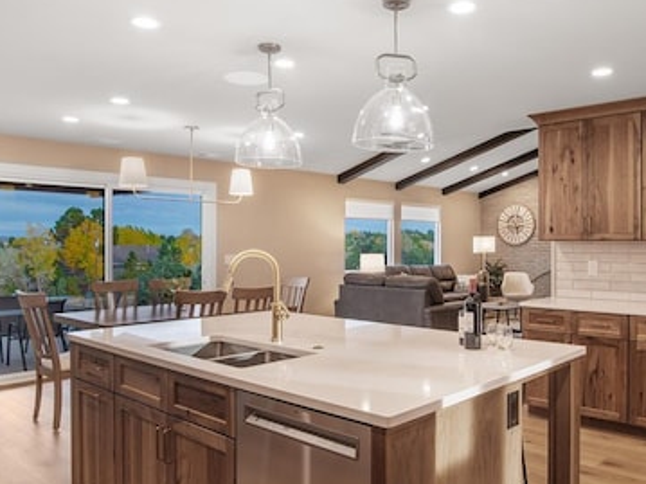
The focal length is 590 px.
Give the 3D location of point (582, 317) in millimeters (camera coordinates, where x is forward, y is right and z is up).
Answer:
(4141, 1894, -553)

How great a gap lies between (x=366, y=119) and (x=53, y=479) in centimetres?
270

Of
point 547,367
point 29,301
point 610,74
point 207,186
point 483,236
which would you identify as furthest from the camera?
point 483,236

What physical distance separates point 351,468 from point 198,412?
2.50ft

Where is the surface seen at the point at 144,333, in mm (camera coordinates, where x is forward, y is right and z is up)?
(2954, -860, -449)

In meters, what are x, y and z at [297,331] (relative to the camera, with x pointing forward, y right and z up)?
(2.97, -0.12, -0.45)

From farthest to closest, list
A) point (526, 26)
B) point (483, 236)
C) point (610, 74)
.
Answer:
point (483, 236), point (610, 74), point (526, 26)

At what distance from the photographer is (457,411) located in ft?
5.85

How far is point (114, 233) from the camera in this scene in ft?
21.4

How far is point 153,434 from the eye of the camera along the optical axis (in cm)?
241

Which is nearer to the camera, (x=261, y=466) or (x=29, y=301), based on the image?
(x=261, y=466)

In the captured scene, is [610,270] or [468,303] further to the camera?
[610,270]

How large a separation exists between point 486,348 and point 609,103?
2.91 metres

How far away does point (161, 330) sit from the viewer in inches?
122

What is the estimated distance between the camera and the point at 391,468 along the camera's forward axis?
1567mm

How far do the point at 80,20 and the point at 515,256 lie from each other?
9.56 m

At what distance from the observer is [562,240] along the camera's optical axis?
469 cm

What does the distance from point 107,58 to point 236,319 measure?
1725 millimetres

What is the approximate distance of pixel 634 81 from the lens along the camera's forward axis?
150 inches

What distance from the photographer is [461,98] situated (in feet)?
14.9

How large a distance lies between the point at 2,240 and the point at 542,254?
28.3ft

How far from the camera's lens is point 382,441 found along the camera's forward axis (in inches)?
61.2
